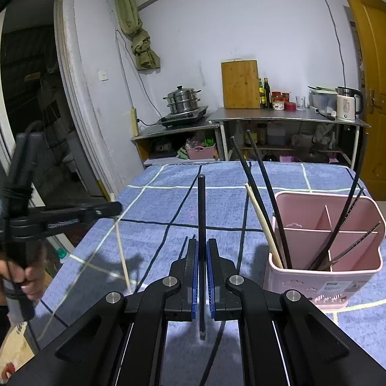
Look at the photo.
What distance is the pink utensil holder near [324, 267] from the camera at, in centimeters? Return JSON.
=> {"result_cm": 15}
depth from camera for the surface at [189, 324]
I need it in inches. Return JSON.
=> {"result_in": 8}
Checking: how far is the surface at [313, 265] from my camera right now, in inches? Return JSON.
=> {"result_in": 7}
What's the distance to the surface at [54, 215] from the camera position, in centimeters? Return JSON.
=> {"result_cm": 13}
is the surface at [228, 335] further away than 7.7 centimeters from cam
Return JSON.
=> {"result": true}
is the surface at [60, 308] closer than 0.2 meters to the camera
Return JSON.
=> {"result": false}
